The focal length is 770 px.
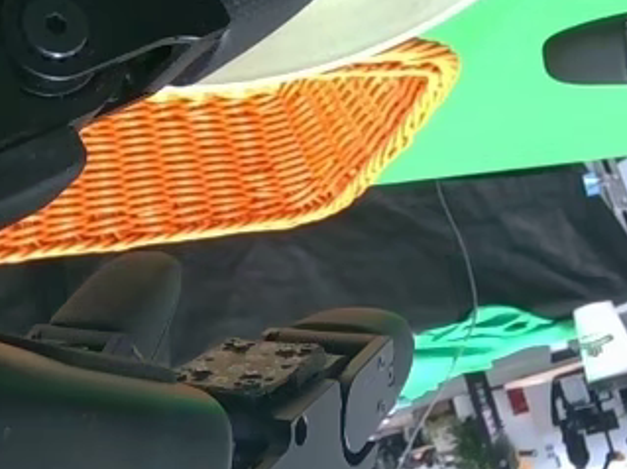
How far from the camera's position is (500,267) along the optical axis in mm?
1042

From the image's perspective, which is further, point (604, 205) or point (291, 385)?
point (604, 205)

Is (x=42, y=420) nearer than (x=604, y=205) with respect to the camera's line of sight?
Yes

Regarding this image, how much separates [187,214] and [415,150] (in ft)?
0.834

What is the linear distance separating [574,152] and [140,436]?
73.8 cm

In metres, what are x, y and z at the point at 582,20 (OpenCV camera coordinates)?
(0.173, -0.139, 0.513)

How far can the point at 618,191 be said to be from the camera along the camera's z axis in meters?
1.126

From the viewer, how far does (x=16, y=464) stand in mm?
58

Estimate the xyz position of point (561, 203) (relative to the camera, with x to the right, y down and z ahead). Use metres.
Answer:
(0.336, -0.043, 1.080)

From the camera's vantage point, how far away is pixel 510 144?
688 mm

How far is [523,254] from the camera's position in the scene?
3.476ft

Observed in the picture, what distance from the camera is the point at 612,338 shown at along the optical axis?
1072 mm

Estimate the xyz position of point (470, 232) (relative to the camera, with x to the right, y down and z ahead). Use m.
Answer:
(0.209, -0.002, 1.052)

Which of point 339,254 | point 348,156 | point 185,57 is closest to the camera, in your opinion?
point 185,57

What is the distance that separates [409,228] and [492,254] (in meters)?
0.116

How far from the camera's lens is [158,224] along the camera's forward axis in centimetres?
44.1

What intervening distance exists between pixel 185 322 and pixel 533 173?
52.4cm

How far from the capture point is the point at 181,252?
0.955 meters

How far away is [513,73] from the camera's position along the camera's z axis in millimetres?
562

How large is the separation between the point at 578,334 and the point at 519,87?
60.2cm

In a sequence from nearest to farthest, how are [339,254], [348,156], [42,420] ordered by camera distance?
[42,420]
[348,156]
[339,254]

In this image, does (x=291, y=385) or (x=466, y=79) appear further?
(x=466, y=79)

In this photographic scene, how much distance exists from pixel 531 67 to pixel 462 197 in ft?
1.676
